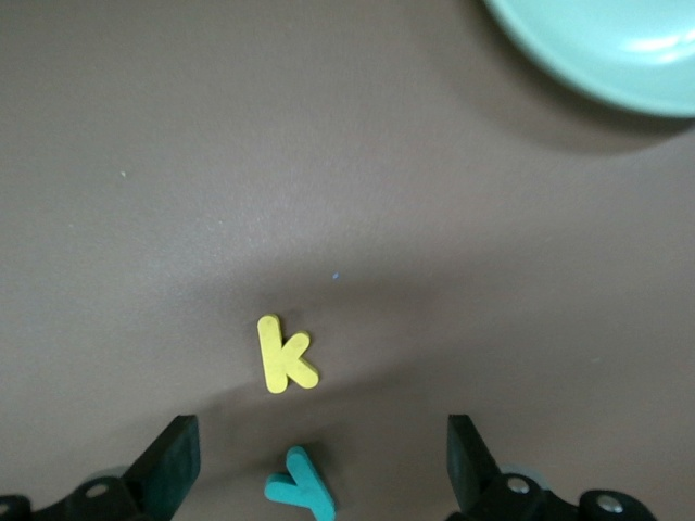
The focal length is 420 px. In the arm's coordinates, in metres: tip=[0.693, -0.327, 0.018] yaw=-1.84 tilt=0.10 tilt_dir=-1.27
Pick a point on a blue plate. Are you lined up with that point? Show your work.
Blue plate: at (623, 51)
Where the gripper would land: (323, 400)
Error right in the picture: about 0.145 m
Error up in the picture: about 0.158 m
Picture right, in the arm's axes = (cos(yaw), sin(yaw)) = (cos(-1.84), sin(-1.84)) = (-0.266, -0.964)
Picture up, in the arm's axes = (-sin(yaw), cos(yaw)) = (0.964, -0.266)
Move = error right * picture right + error up * picture up = 0.145 * (-0.266, -0.964) + 0.158 * (0.964, -0.266) = (0.114, -0.182) m
Target = tip + move = (0.693, -0.327) + (0.114, -0.182) = (0.807, -0.509) m
Length of the move = sqrt(0.114^2 + (-0.182)^2) = 0.215 m
Lined up (within 0.02 m)? 0.215 >= 0.02, so no
